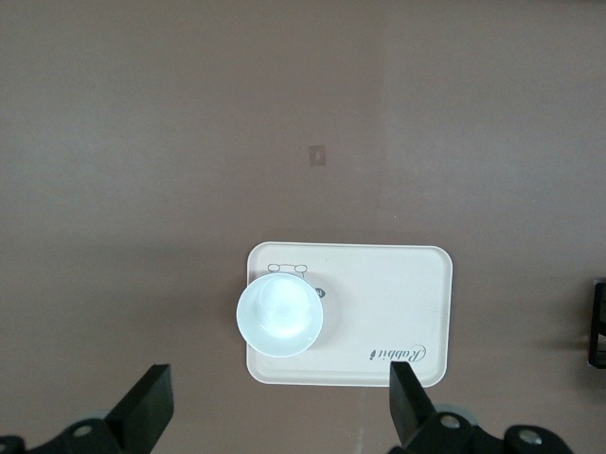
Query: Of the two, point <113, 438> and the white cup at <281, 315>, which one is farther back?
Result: the white cup at <281, 315>
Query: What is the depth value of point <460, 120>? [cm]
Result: 53.6 cm
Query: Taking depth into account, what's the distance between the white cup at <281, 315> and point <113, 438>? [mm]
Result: 448 mm
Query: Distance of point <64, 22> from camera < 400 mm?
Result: no
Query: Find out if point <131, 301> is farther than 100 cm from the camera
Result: no
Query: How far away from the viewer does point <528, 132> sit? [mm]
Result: 536 mm
